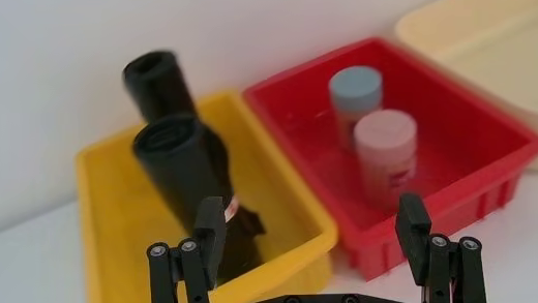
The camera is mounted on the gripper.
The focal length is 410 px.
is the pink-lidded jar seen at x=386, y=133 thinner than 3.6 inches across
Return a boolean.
True
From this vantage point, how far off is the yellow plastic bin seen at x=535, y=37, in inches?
21.5 inches, roughly.
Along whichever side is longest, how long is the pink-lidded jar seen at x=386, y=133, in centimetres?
Maybe 9.0 centimetres.
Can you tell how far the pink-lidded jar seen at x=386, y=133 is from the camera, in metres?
It's roughly 0.344 metres from the lens.
